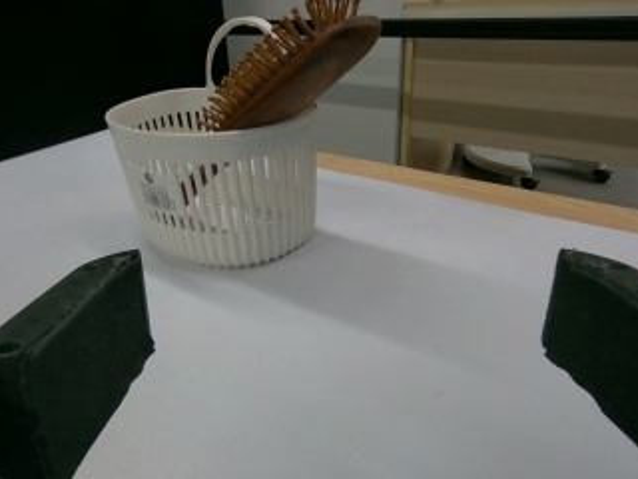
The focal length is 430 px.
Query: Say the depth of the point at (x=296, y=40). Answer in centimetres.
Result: Somewhere near 22.7 cm.
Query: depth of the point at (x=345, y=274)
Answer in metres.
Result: It's about 0.297 m away.
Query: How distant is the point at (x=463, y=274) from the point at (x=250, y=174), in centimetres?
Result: approx 15.6 cm
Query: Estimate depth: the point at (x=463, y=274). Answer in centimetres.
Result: I'd estimate 29.3 cm.
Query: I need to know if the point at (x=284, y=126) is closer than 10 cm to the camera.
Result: No
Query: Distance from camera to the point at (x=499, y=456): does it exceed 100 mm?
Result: Yes
